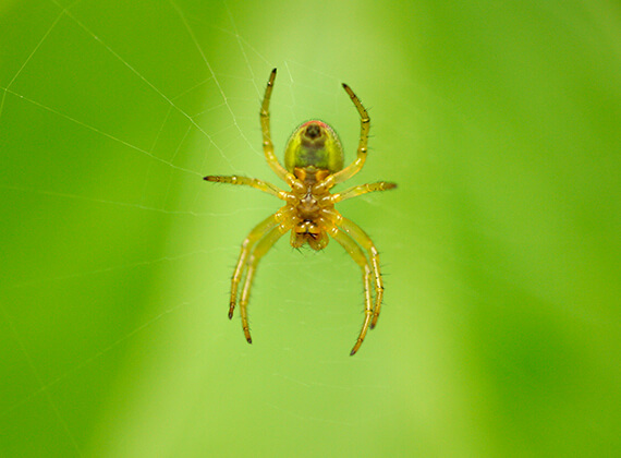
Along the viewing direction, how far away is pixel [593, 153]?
Roughly 4.5 cm.
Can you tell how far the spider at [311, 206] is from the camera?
4.3 cm.
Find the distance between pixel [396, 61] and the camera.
Close to 4.8 cm.
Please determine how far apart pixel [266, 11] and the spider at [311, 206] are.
Roughly 1.5 cm.
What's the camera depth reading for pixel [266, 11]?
About 4.6 cm from the camera.
